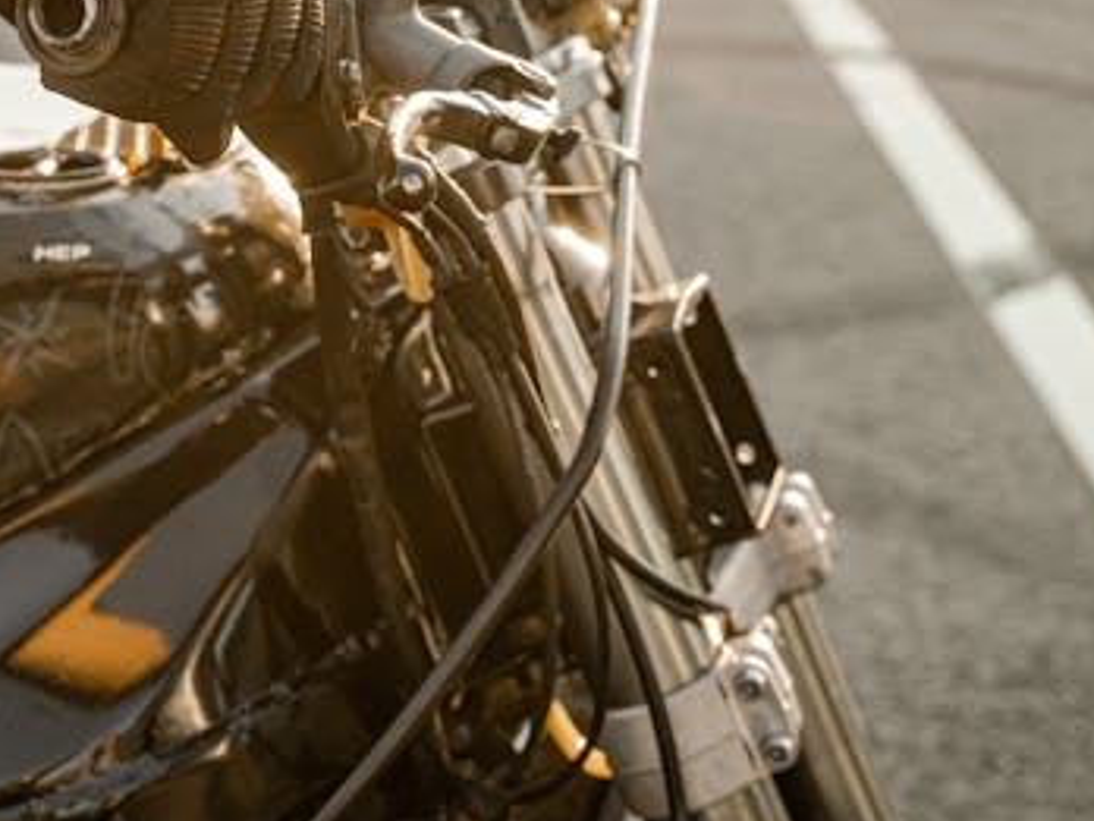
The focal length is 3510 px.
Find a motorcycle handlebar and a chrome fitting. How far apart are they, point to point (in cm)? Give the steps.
Motorcycle handlebar: pixel (369, 4), depth ~ 139.2 cm
Chrome fitting: pixel (712, 731), depth ~ 150.9 cm
Offset in the image plane ~ 34.4 cm
Depth offset = 150.9 - 139.2 = 11.7 cm
Straight-line distance = sqrt(offset in the image plane**2 + depth offset**2) = sqrt(34.4**2 + 11.7**2) = 36.3 cm
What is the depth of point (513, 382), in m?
1.456
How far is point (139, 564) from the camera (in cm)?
149.2
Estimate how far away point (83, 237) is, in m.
1.550
